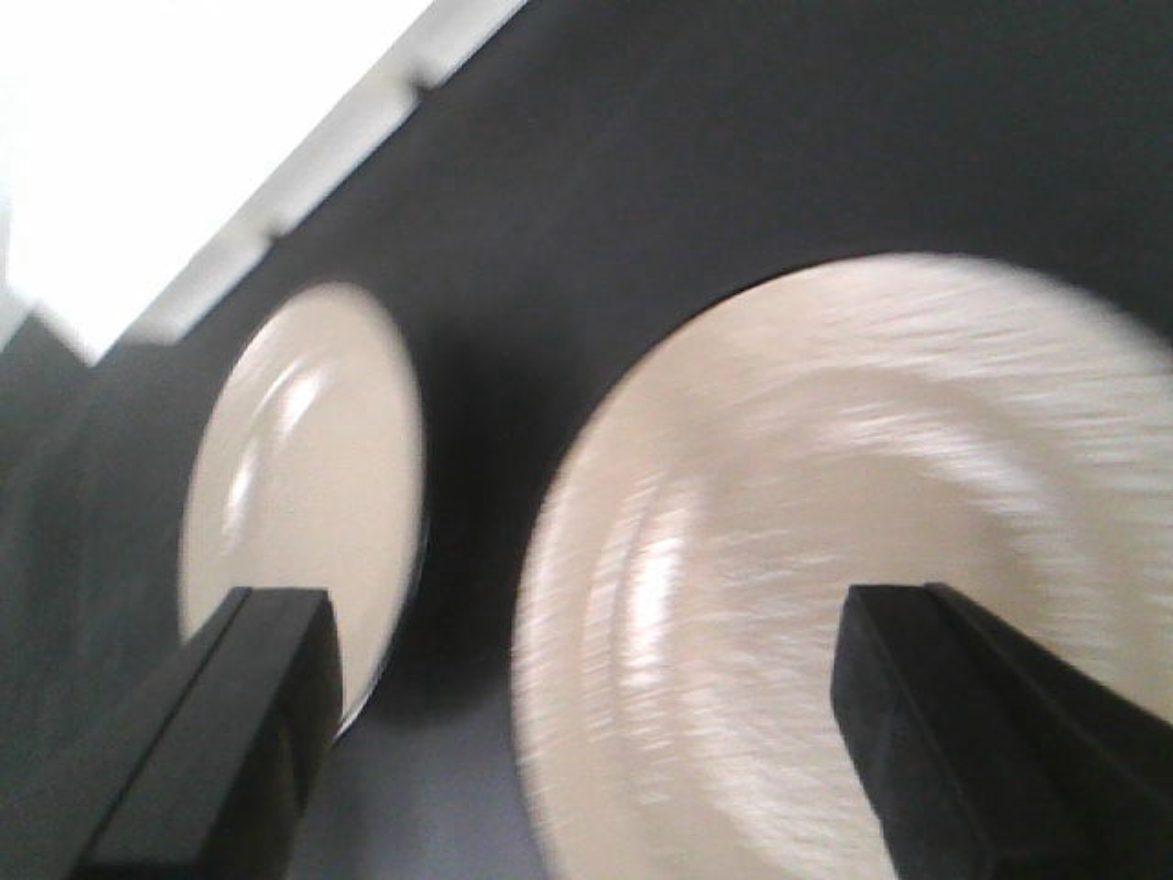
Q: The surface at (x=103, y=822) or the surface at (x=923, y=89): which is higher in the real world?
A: the surface at (x=103, y=822)
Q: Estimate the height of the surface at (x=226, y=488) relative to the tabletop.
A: 1.8 inches
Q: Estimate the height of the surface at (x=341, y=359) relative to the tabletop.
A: 1.6 inches
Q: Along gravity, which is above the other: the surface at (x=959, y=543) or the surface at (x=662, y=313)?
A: the surface at (x=959, y=543)
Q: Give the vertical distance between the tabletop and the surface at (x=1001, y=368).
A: 1.7 inches
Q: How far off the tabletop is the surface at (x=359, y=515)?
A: 1.2 inches
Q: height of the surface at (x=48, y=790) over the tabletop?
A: 9.4 inches
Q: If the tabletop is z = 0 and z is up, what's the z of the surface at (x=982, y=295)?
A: 1.8 inches
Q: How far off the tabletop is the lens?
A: 10.5 inches
